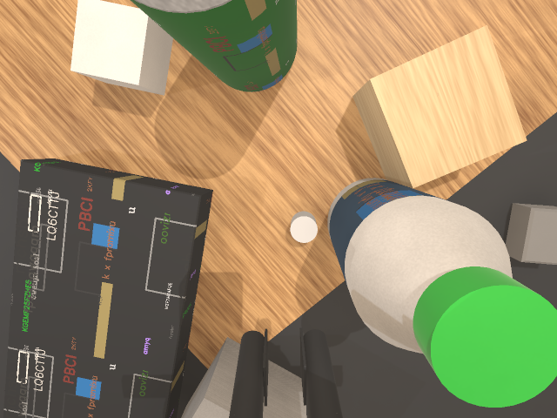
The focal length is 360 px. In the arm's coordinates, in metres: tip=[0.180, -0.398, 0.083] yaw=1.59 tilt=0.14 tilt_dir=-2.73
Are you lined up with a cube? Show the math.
Cube: pixel (120, 46)
Spot straight below the gripper: (292, 241)
Gap right in the picture ≈ -0.083 m
Gap up in the picture ≈ 0.110 m
Picture right, in the arm's axes = (cos(yaw), sin(yaw)) = (cos(1.59), sin(1.59)) = (-0.019, 1.000)
Picture up, in the arm's axes = (-sin(yaw), cos(yaw)) = (-1.000, -0.019)
Move = gap right · picture right + gap up · picture up = -0.083 · (-0.019, 1.000) + 0.110 · (-1.000, -0.019) = (-0.108, -0.085) m
Target = tip + move = (0.180, -0.398) + (-0.108, -0.085) = (0.072, -0.483) m
Distance to move = √((-0.108)² + (-0.085)²) = 0.137 m
Lined up (within 0.02 m)? 0.137 ≥ 0.02, so no
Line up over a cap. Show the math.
Cap: pixel (304, 227)
Spot straight below the gripper: (292, 241)
Gap right in the picture ≈ 0.008 m
Gap up in the picture ≈ 0.012 m
Picture right, in the arm's axes = (cos(yaw), sin(yaw)) = (cos(1.59), sin(1.59)) = (-0.019, 1.000)
Picture up, in the arm's axes = (-sin(yaw), cos(yaw)) = (-1.000, -0.019)
Move = gap right · picture right + gap up · picture up = 0.008 · (-0.019, 1.000) + 0.012 · (-1.000, -0.019) = (-0.012, 0.008) m
Target = tip + move = (0.180, -0.398) + (-0.012, 0.008) = (0.168, -0.390) m
Distance to move = √((-0.012)² + 0.008²) = 0.014 m
Lined up before the move (within 0.02 m)? 0.014 < 0.02, so yes
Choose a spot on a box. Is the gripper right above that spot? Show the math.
Box: pixel (101, 292)
Spot straight below the gripper: (292, 241)
Gap right in the picture ≈ -0.110 m
Gap up in the picture ≈ -0.023 m
Picture right, in the arm's axes = (cos(yaw), sin(yaw)) = (cos(1.59), sin(1.59)) = (-0.019, 1.000)
Picture up, in the arm's axes = (-sin(yaw), cos(yaw)) = (-1.000, -0.019)
Move = gap right · picture right + gap up · picture up = -0.110 · (-0.019, 1.000) + (-0.023) · (-1.000, -0.019) = (0.025, -0.110) m
Target = tip + move = (0.180, -0.398) + (0.025, -0.110) = (0.205, -0.508) m
Distance to move = √(0.025² + (-0.110)²) = 0.113 m
Lined up (within 0.02 m)? 0.113 ≥ 0.02, so no
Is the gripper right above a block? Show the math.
Block: pixel (440, 111)
Spot straight below the gripper: (292, 241)
Gap right in the picture ≈ 0.068 m
Gap up in the picture ≈ 0.073 m
Picture right, in the arm's axes = (cos(yaw), sin(yaw)) = (cos(1.59), sin(1.59)) = (-0.019, 1.000)
Picture up, in the arm's axes = (-sin(yaw), cos(yaw)) = (-1.000, -0.019)
Move = gap right · picture right + gap up · picture up = 0.068 · (-0.019, 1.000) + 0.073 · (-1.000, -0.019) = (-0.074, 0.067) m
Target = tip + move = (0.180, -0.398) + (-0.074, 0.067) = (0.106, -0.331) m
Distance to move = √((-0.074)² + 0.067²) = 0.100 m
Lined up (within 0.02 m)? 0.100 ≥ 0.02, so no
